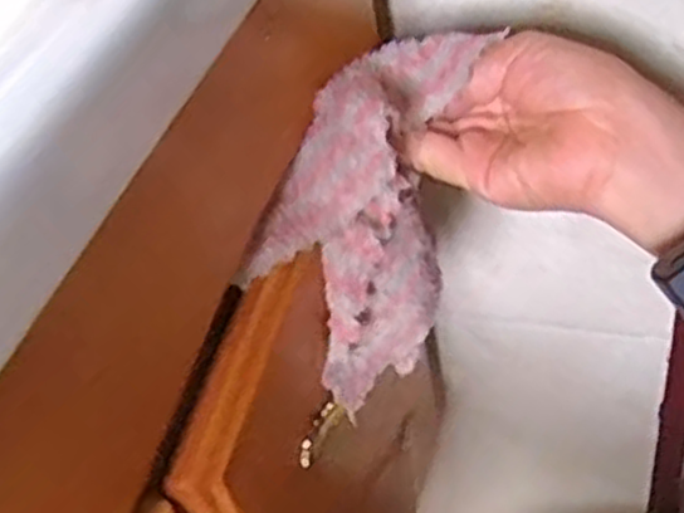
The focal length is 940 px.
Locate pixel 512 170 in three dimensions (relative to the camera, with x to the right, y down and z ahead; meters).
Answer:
(0.073, -0.037, 0.399)

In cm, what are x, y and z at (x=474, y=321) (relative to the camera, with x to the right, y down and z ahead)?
(9.8, 4.8, 69.3)

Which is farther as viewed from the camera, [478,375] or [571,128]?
[478,375]

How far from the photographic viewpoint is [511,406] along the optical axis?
771 mm

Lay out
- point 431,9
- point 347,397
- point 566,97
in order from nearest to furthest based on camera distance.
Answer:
point 566,97
point 347,397
point 431,9

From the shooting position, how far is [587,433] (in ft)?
2.57

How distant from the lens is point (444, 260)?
67.4 cm

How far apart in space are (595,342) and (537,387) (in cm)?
8.4

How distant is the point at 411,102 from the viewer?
415 mm

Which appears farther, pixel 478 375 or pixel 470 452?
pixel 470 452

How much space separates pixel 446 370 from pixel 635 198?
0.39m

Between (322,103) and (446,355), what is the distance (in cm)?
37.1

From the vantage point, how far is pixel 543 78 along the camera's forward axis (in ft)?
1.29

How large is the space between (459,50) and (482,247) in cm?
26.0

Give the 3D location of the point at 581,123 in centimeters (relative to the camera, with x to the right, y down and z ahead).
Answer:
(9.9, -5.5, 37.9)

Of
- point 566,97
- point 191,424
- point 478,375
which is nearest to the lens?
point 191,424

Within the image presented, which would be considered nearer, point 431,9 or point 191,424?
point 191,424

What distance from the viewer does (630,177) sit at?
373mm

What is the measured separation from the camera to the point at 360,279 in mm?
412

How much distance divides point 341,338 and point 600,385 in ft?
1.22

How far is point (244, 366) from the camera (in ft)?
1.20

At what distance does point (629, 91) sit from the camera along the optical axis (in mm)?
378

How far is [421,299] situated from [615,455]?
17.34 inches
